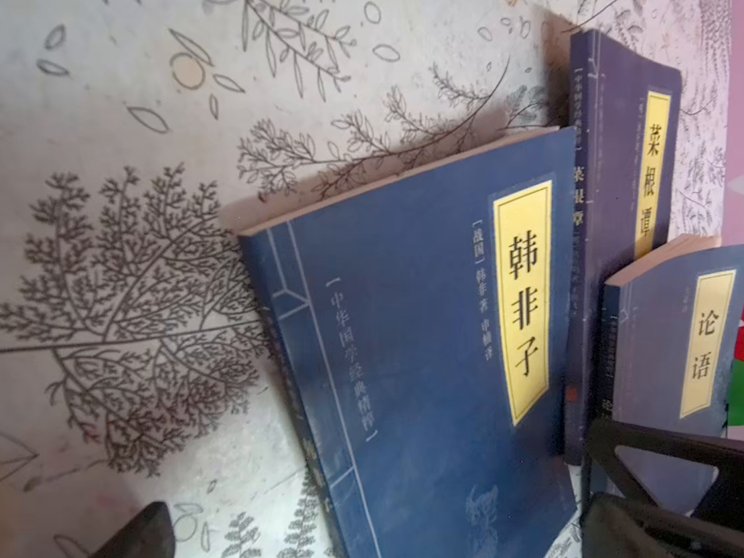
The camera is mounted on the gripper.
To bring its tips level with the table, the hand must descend 41 mm.
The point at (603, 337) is 21 mm above the table.
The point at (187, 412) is 0 mm above the table.
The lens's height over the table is 108 mm.
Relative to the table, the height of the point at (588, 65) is 21 mm.
